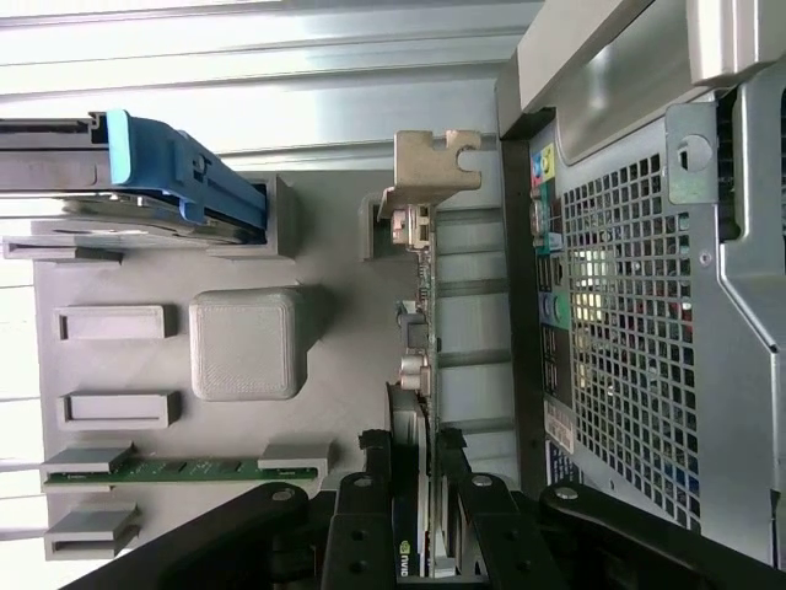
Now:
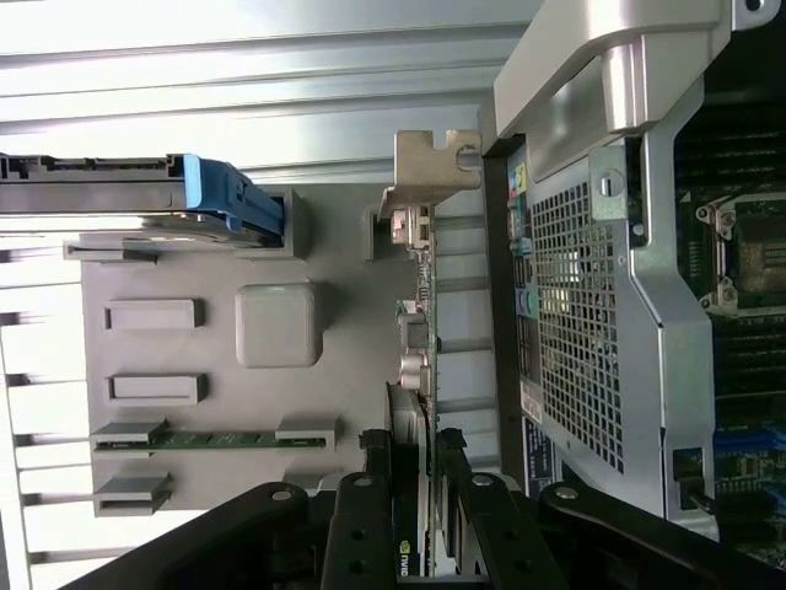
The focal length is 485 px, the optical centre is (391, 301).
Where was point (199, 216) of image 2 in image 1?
[139, 200]
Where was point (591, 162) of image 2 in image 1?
[668, 125]
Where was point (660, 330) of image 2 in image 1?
[773, 355]
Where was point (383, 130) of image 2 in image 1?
[388, 109]
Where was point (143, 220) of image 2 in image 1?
[63, 203]
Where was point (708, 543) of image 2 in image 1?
on the gripper
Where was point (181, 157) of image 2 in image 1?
[105, 116]
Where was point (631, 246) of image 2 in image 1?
[721, 239]
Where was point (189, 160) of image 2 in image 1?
[114, 119]
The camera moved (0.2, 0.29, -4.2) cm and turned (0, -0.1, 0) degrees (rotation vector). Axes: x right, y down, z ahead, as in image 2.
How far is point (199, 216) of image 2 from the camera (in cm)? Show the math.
Same point in image 1: (139, 200)
Lens distortion: small
Corrected for the turn = (139, 200) rotated by (0, 0.1, 0) degrees = (140, 200)
Parallax in x = 140 - 199 = -59 px
Pixels from centre = 140 - 391 = -251 px
Depth = (focal length * move right - pixels from centre * move ahead) / parallax = (485 * 0.2 - (-251) * (-4.2)) / (-59) = (97 - 1054.2) / (-59) = -957.2 / (-59) = 16.2 cm
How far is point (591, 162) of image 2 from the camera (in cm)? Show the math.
Same point in image 1: (668, 125)
Lens distortion: small
Corrected for the turn = (668, 125) rotated by (0, 0.1, 0) degrees = (669, 125)
Parallax in x = 669 - 591 = 78 px
Pixels from centre = 669 - 391 = 278 px
Depth = (focal length * move right - pixels from centre * move ahead) / parallax = (485 * 0.2 - 278 * (-4.2)) / 78 = (97 - (-1167.6)) / 78 = 1264.6 / 78 = 16.2 cm
